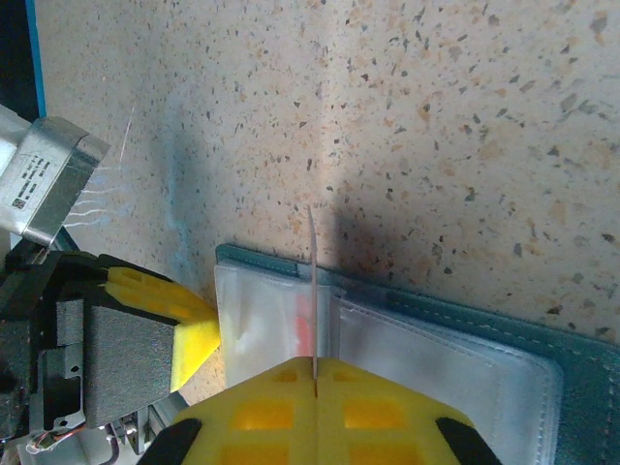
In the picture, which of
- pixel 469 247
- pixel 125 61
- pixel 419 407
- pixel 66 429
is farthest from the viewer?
pixel 125 61

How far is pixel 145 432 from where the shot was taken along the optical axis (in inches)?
13.12

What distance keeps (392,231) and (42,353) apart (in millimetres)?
144

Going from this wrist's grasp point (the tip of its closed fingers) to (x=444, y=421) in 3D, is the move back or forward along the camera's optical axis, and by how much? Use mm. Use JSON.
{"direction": "back", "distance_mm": 32}

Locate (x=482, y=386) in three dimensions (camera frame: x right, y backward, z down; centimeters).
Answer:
(4.5, -9.9, 3.9)

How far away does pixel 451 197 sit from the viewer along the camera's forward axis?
0.10 meters

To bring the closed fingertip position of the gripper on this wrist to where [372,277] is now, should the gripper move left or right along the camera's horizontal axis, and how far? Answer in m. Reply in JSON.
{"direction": "right", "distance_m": 0.018}

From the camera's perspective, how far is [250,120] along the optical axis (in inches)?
6.16

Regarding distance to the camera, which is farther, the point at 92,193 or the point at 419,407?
the point at 92,193

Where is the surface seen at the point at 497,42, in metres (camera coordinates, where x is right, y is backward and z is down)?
(0.042, -0.085, -0.044)

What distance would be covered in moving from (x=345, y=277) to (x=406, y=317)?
2.6 cm

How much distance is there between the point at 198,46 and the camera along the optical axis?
177mm

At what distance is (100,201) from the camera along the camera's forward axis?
338 mm

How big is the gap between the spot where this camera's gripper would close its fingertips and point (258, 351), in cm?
7.4

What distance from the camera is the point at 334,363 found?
0.278ft

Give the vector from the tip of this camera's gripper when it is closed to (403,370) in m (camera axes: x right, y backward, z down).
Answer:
(0.027, -0.025, 0.007)

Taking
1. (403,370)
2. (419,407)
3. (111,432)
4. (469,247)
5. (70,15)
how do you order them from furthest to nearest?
(111,432) → (70,15) → (403,370) → (469,247) → (419,407)

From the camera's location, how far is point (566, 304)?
0.272 feet

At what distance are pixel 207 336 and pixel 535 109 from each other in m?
0.17

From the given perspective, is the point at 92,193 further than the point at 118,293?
Yes

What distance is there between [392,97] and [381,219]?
0.04 metres

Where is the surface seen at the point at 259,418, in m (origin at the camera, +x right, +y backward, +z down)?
(-0.010, -0.072, 0.034)

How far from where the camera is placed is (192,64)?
0.602 ft

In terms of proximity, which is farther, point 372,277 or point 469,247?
point 372,277

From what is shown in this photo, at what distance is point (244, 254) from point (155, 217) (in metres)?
0.10

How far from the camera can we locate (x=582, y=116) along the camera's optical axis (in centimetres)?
7.6

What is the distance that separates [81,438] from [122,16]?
1.515 feet
